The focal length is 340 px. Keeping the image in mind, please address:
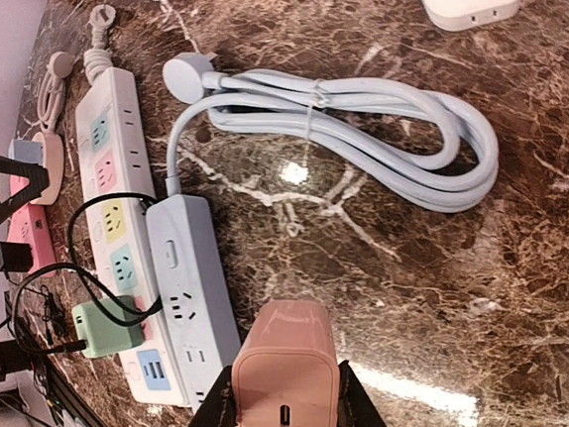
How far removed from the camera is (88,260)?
1.112 feet

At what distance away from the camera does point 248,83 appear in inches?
7.65

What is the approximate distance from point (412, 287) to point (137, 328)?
197mm

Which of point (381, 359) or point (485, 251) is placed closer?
point (485, 251)

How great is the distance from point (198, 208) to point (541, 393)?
0.781ft

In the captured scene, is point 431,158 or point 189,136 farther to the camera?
point 189,136

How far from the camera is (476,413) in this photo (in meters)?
0.144

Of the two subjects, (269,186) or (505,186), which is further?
(269,186)

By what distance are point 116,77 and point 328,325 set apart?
285 mm

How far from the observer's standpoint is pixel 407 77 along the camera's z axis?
0.545 ft

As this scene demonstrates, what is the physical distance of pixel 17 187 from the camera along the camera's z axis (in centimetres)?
37.7

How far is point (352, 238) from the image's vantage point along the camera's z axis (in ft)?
0.605

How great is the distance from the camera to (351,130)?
0.545 feet

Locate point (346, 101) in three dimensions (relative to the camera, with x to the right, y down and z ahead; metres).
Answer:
(0.031, -0.056, 0.162)

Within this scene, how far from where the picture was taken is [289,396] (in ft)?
0.255

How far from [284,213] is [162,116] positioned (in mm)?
147

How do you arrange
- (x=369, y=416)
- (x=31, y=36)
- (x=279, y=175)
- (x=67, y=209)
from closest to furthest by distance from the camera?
(x=369, y=416) < (x=279, y=175) < (x=67, y=209) < (x=31, y=36)

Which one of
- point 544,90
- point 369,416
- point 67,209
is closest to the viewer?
point 369,416

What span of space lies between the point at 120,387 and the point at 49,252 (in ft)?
0.703

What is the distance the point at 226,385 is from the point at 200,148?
194 millimetres

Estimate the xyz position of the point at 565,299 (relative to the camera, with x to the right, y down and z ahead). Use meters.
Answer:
(0.138, 0.043, 0.124)

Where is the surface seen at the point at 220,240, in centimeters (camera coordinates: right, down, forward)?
(-4.4, 1.9, 23.3)

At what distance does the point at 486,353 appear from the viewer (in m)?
0.144
